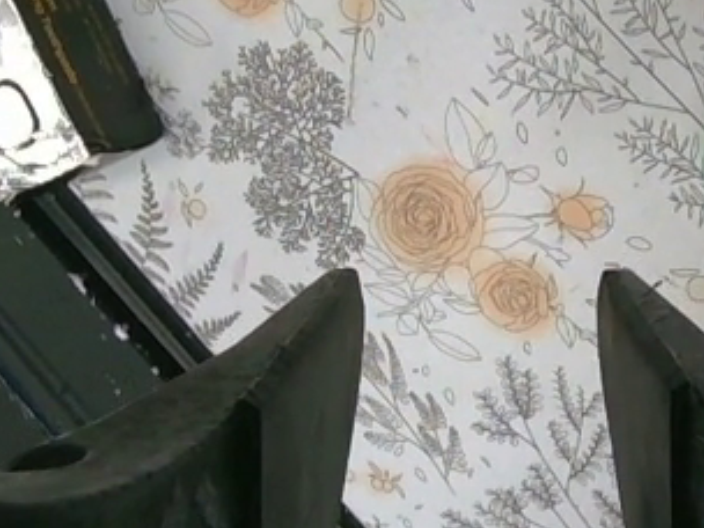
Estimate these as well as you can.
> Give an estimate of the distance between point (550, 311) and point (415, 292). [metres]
0.050
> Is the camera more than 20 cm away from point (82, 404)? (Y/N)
Y
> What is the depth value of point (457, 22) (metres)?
0.297
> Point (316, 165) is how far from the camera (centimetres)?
33.3
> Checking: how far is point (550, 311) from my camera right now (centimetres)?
31.9
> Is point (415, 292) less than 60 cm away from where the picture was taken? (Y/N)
Y
